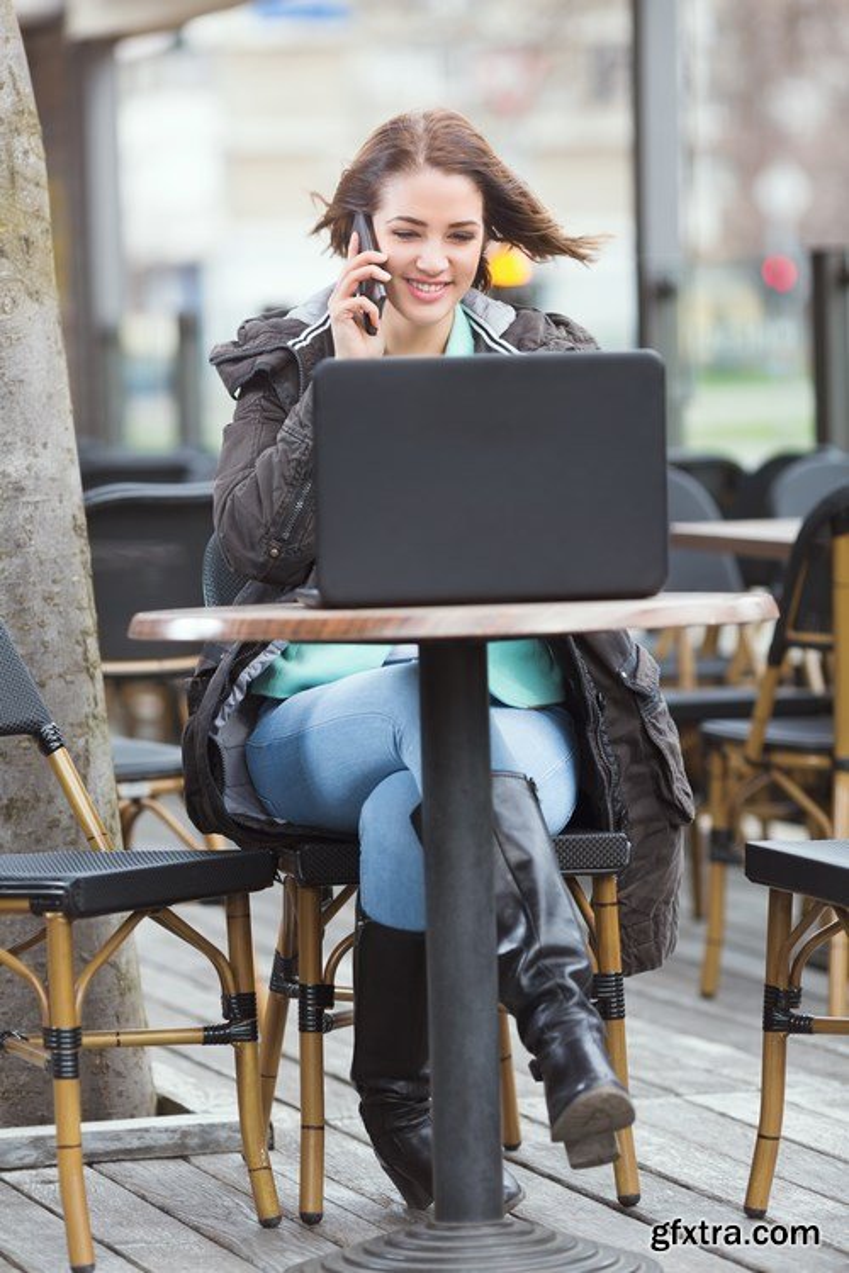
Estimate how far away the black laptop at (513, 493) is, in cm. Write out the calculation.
Opposite edges: (315, 478), (666, 478)
Actual span: about 32.9 cm
Span in pixels = 666 - 315 = 351 px
Focal length: about 4220 px
Distance = focal length * actual span / span in pixels = 4220 * 32.9 / 351 = 395.5 cm
